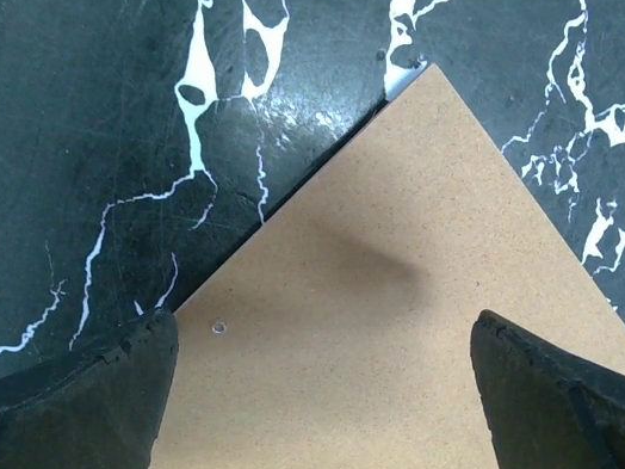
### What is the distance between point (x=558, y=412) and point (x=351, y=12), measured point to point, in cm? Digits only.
11.3

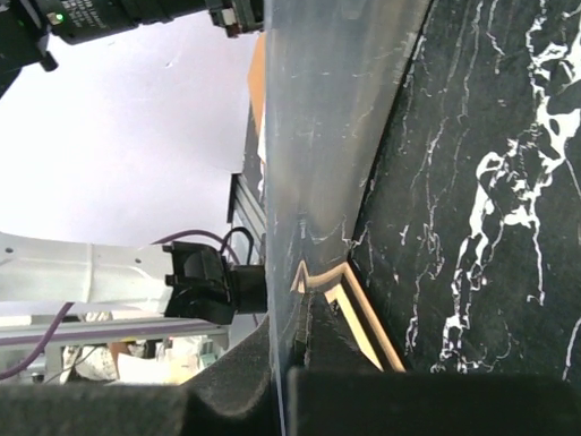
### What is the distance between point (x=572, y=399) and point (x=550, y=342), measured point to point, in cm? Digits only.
23.5

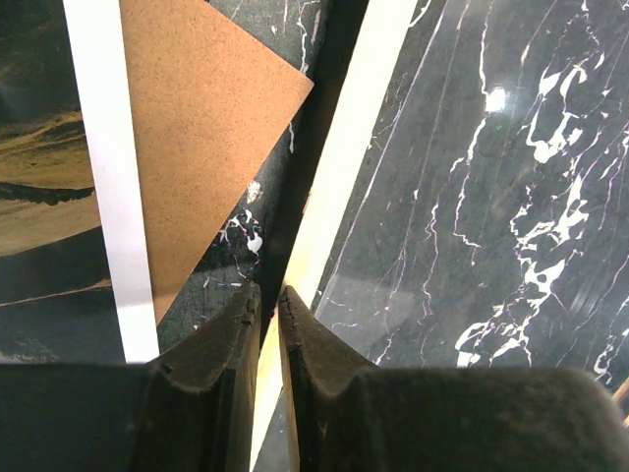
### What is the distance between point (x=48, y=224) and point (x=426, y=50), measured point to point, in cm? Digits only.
13.4

